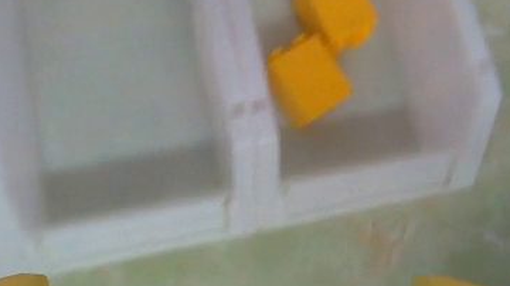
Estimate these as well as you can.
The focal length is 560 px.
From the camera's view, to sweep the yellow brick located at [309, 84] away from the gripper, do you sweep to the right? Yes
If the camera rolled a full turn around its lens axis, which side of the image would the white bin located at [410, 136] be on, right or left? Right
